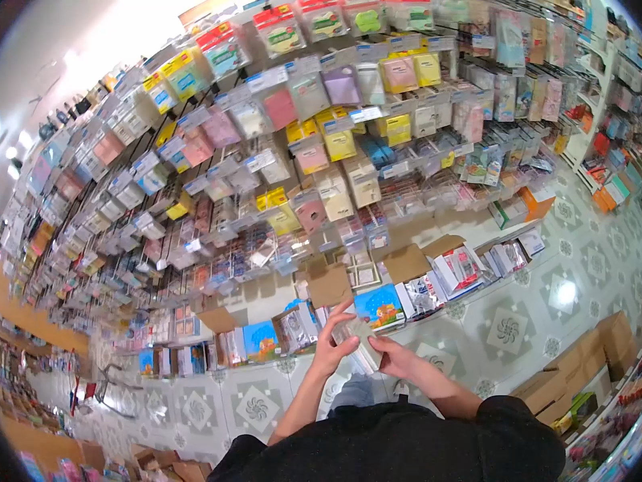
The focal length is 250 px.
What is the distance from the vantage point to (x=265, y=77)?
0.43 m

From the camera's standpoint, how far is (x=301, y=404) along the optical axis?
40.1 cm

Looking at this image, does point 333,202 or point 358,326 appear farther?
point 333,202

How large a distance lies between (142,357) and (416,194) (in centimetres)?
251.6

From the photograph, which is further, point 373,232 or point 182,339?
point 182,339

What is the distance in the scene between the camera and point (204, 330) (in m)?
1.54

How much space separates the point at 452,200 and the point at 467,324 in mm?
813

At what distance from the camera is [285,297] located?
1.64 m

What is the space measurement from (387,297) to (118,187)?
52.82 inches

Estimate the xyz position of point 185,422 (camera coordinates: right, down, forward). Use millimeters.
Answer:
(-1167, 1522, 1422)

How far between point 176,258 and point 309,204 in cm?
71.2

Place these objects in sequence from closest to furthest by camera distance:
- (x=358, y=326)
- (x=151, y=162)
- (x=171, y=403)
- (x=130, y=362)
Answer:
1. (x=358, y=326)
2. (x=151, y=162)
3. (x=171, y=403)
4. (x=130, y=362)

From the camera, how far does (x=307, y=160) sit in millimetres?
727

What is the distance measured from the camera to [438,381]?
15.51 inches

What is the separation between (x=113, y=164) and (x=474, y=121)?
124.8cm

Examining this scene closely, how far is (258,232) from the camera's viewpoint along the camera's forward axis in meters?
1.21

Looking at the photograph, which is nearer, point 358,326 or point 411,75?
point 358,326

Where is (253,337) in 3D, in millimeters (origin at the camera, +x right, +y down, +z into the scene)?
(-422, 601, 1419)

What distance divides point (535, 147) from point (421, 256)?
0.93 meters

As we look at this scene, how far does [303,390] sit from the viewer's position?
0.41m

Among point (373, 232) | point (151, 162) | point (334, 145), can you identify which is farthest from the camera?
point (373, 232)

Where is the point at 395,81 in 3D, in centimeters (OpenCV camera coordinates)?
(20.4, -44.6, 55.9)

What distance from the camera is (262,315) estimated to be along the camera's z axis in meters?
1.58
